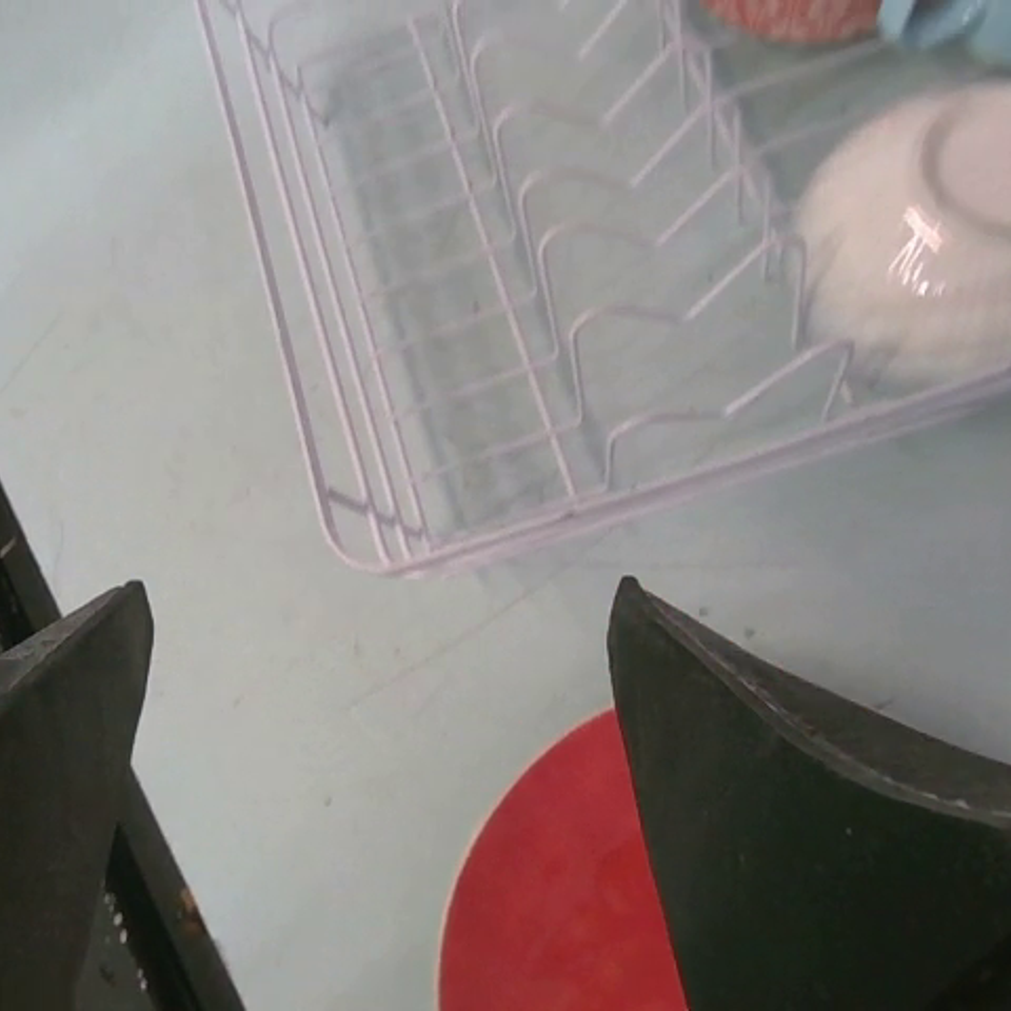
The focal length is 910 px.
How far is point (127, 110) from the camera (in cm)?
50.2
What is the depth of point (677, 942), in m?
0.12
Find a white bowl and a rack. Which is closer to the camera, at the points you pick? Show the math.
White bowl: pixel (978, 211), depth ≈ 28.3 cm
Rack: pixel (538, 156), depth ≈ 43.1 cm
Compare the depths: 28.3 < 43.1
Closer: white bowl
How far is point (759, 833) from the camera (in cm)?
9.2
